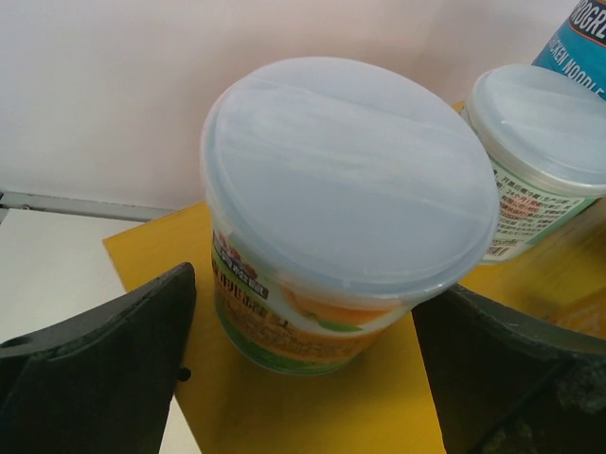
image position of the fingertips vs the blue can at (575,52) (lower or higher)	lower
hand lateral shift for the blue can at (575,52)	right by 13.2 centimetres
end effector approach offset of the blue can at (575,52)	9.4 centimetres
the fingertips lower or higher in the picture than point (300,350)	higher
